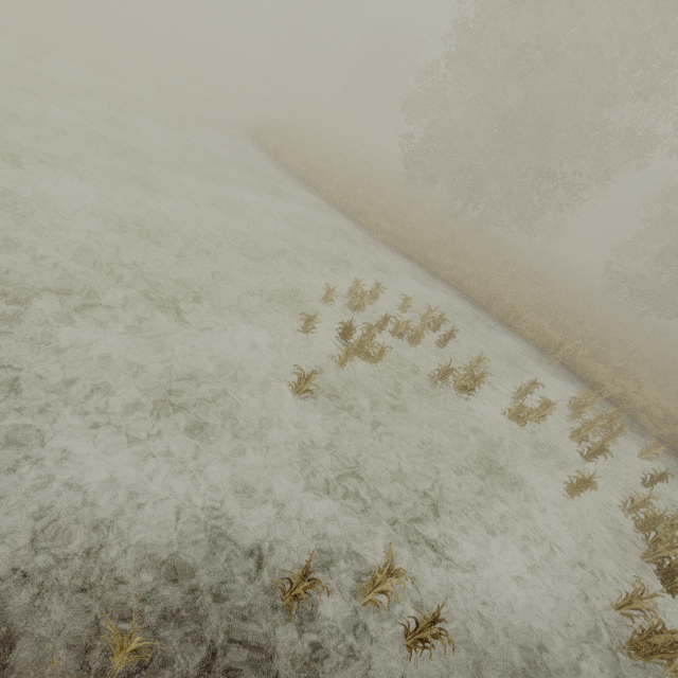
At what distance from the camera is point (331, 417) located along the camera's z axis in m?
5.55

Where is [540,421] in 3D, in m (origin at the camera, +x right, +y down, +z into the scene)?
(5.03, 2.05, 8.45)

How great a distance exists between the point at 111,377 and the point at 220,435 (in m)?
1.60

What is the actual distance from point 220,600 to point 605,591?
5.71 meters

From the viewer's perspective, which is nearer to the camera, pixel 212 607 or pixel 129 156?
pixel 212 607

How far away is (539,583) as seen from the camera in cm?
475

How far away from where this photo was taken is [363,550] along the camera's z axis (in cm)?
403

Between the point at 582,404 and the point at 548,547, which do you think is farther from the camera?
the point at 582,404

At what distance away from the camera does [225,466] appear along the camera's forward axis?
4.12 m

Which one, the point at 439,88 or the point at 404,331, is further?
the point at 439,88

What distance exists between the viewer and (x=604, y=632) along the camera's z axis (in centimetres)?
457

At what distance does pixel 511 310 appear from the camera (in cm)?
1273

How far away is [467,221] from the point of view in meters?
25.8

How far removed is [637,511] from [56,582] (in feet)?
32.5

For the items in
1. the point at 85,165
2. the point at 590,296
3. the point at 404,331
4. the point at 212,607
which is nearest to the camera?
the point at 212,607

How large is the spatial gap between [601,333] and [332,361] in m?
15.9

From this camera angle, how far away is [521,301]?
14.1m

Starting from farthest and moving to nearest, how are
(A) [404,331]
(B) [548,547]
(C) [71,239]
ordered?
(A) [404,331] → (C) [71,239] → (B) [548,547]

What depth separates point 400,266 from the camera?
12.6 metres

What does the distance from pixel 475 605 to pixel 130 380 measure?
16.9ft

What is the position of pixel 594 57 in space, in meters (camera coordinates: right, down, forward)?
(12.95, -14.23, 17.16)
